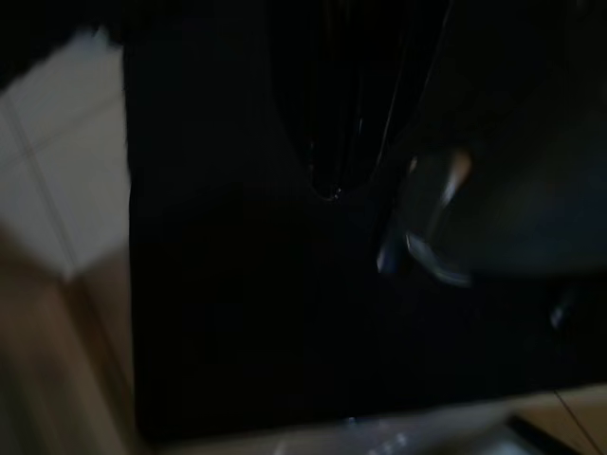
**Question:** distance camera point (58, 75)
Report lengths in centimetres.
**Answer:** approximately 78 cm

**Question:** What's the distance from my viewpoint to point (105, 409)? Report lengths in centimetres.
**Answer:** approximately 57 cm

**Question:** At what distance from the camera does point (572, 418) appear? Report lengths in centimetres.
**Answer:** approximately 48 cm

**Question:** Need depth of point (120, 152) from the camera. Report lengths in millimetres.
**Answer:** approximately 712 mm

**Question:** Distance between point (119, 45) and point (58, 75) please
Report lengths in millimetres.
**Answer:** approximately 154 mm

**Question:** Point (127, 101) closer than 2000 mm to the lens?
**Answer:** yes

